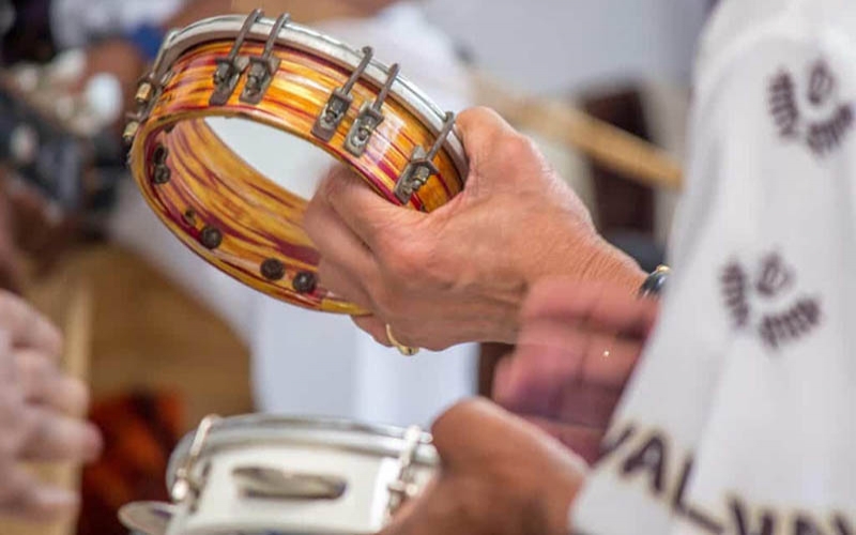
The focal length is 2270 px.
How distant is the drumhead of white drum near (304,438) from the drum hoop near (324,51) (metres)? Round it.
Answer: 0.27 m
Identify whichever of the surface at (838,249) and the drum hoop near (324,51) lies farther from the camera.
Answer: the drum hoop near (324,51)
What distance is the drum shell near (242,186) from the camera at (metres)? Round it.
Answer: 1.12 m
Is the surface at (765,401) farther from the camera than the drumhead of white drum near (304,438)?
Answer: no
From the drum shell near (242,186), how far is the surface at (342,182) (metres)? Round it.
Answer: 0.12 m
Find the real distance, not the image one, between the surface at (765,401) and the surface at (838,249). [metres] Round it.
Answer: 0.05 m
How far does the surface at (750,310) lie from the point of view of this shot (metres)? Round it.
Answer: 0.73 m
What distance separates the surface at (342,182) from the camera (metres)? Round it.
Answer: 1.02 m
